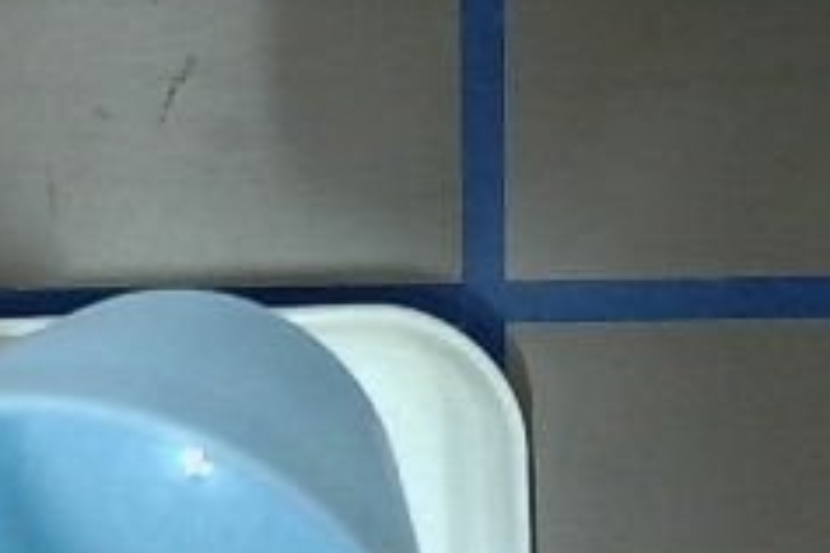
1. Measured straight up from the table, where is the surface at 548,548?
0.000m
